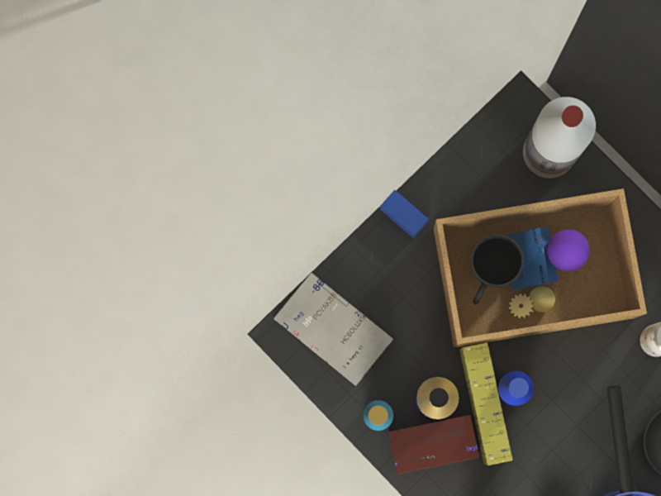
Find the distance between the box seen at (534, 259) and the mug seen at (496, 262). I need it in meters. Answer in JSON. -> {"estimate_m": 0.06}
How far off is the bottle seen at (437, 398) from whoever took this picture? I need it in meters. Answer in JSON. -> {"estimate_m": 2.33}
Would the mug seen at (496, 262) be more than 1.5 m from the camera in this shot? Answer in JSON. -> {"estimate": true}
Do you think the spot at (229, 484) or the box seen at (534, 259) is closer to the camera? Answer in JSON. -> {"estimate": "box seen at (534, 259)"}
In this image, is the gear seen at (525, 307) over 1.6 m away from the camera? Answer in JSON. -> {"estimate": true}
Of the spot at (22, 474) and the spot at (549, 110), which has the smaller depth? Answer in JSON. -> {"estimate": "spot at (549, 110)"}
